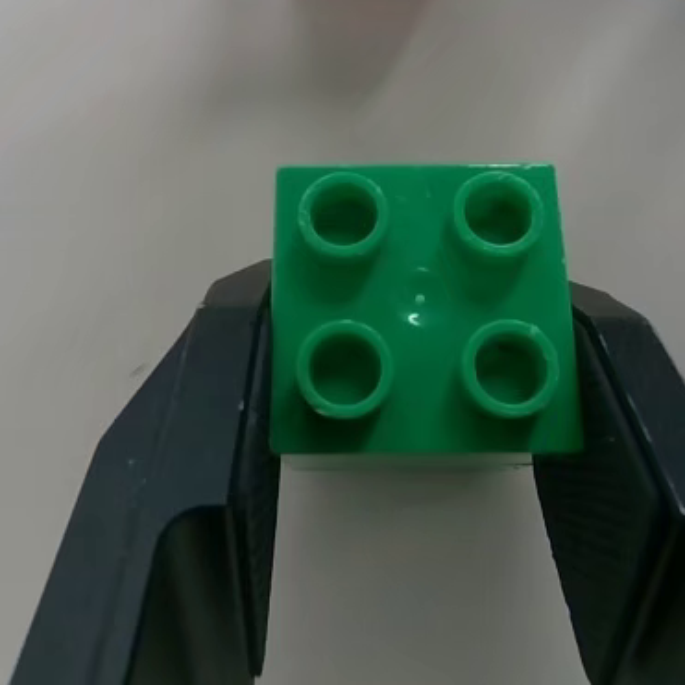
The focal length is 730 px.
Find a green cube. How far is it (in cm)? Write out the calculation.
Location: (421, 314)
Opposite edges: (272, 310), (569, 310)
Apparent size = 569 − 272 = 297 px
Actual size ≈ 3.2 cm
Distance = focal length × actual size ÷ apparent size = 730 × 3.2 ÷ 297 = 7.9 cm
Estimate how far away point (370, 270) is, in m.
0.080
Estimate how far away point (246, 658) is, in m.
0.067
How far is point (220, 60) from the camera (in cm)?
15.0
